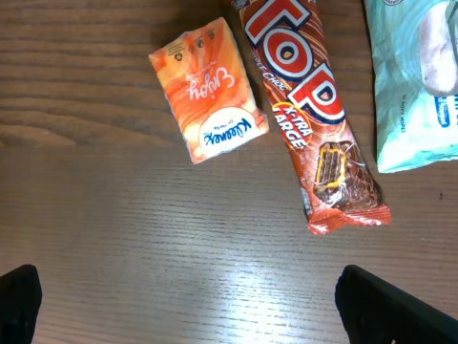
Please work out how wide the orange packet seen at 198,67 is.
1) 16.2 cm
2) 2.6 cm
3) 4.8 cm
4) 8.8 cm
3) 4.8 cm
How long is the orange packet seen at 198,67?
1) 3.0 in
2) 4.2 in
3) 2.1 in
1) 3.0 in
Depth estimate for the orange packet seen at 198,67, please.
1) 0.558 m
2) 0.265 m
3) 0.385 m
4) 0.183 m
4) 0.183 m
